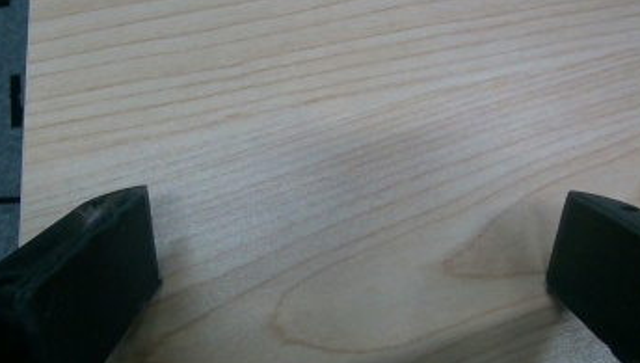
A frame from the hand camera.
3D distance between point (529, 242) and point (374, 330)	0.05 m.
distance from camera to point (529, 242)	0.10 m.
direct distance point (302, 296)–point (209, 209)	0.03 m.
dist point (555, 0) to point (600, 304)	0.11 m.
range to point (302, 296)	0.10 m.
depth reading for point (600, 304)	0.07 m.
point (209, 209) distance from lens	0.11 m.
